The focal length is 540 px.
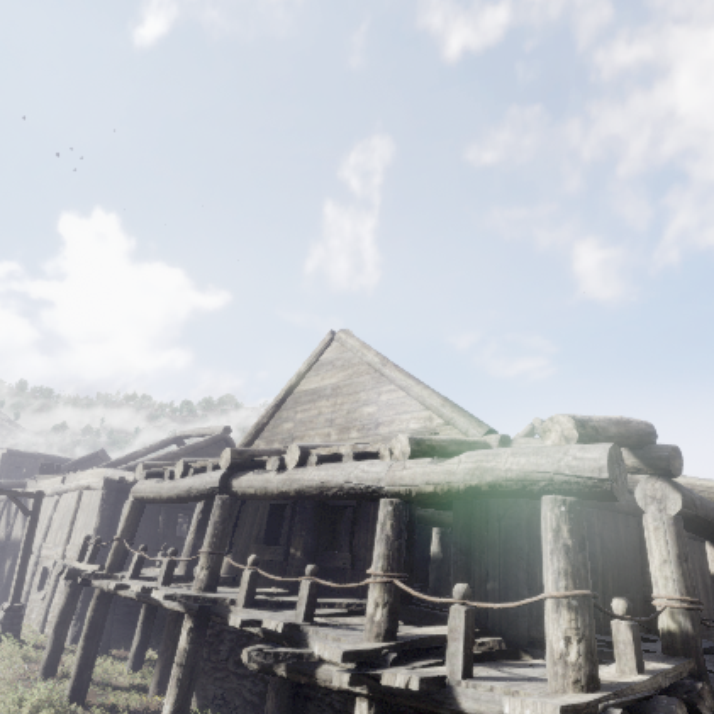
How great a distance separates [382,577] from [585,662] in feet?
8.45

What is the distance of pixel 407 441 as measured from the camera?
758 centimetres

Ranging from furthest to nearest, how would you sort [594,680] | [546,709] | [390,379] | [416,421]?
[390,379] → [416,421] → [594,680] → [546,709]

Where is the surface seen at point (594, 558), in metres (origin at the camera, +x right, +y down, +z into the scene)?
(4.11, 3.61, 9.46)

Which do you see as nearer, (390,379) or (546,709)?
(546,709)

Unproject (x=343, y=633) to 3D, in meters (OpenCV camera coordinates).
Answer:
(-0.19, 3.74, 7.00)

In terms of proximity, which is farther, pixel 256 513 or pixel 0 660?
pixel 0 660

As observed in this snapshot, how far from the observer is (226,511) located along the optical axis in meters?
9.84

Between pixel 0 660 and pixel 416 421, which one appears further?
pixel 0 660

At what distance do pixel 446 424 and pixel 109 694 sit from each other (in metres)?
10.4

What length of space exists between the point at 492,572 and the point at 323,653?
3.11 m

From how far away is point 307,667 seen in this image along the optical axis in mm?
6805

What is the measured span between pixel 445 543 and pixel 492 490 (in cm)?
1179

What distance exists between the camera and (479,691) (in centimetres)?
518

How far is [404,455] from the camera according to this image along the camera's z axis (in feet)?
24.8

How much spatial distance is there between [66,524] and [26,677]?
8.60 m

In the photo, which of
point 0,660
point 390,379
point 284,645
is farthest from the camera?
point 0,660

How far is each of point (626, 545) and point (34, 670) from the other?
589 inches

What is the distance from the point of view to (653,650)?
796 cm

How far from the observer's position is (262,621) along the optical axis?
24.5 feet

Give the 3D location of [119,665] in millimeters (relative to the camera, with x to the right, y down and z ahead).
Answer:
(-6645, 8741, 14350)

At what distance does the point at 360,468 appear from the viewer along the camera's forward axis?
7835 millimetres

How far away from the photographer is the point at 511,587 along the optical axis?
7.72 metres
